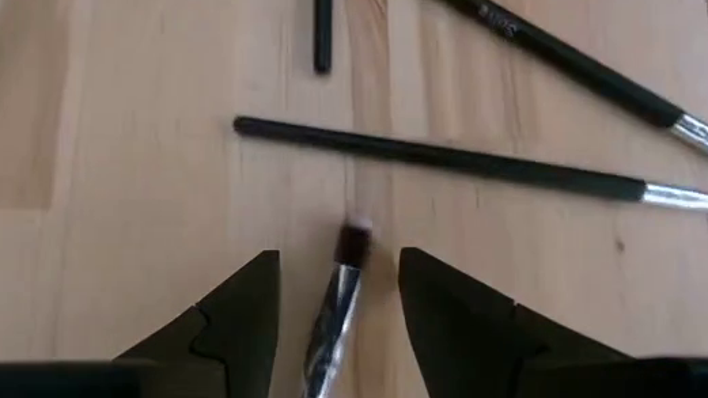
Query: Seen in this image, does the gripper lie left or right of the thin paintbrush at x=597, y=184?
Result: left
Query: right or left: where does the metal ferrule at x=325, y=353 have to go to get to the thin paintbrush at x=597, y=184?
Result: right
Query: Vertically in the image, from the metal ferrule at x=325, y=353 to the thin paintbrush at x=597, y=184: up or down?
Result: up
